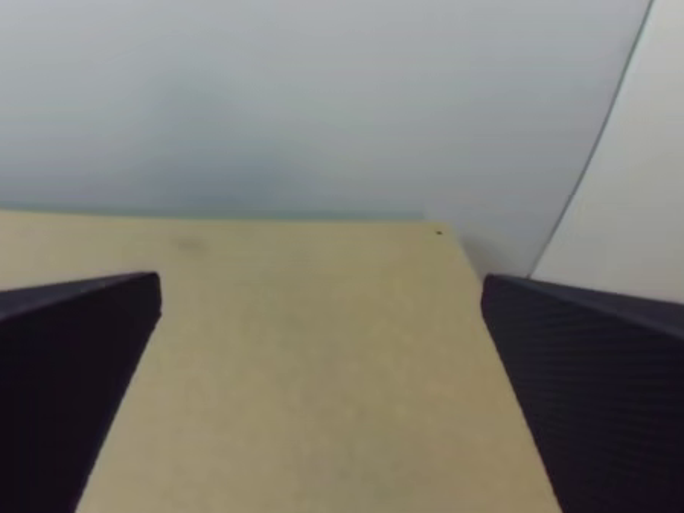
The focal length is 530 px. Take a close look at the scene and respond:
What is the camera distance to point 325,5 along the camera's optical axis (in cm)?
49.4

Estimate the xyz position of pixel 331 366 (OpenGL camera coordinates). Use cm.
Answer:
(-0.9, -10.0, -46.7)

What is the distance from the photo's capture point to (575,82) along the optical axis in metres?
0.645

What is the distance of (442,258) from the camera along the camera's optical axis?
597 mm

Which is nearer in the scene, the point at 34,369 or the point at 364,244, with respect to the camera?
the point at 34,369

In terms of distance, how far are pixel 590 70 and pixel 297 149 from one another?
42.0cm

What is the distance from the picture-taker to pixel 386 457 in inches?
16.11

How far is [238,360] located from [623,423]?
0.414 m

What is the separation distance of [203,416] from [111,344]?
34.7 centimetres

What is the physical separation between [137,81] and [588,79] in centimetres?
59.0

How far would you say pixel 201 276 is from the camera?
1.681ft

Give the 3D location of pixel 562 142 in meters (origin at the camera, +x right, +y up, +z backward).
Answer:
(0.331, 0.159, -0.720)

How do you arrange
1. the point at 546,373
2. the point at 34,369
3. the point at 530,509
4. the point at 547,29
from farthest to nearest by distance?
the point at 547,29
the point at 530,509
the point at 546,373
the point at 34,369

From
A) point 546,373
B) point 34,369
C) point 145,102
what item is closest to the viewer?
point 34,369

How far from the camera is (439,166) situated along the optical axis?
2.265ft

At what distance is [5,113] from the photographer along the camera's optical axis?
0.483 m

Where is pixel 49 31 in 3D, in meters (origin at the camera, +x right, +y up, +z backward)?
(-0.300, 0.217, -0.436)

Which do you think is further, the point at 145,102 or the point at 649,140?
the point at 649,140

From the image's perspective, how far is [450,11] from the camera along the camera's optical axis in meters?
0.530

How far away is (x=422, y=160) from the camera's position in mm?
675

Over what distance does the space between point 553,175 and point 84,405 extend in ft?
2.612

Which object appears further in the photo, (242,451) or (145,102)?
(145,102)

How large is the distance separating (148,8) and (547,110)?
53.0cm
